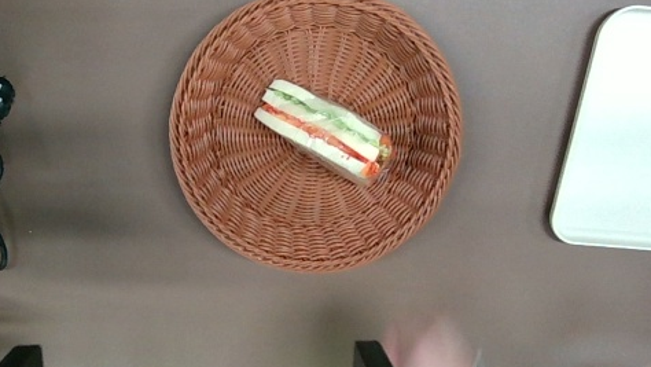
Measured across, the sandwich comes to five centimetres.
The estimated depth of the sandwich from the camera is forty-nine centimetres.
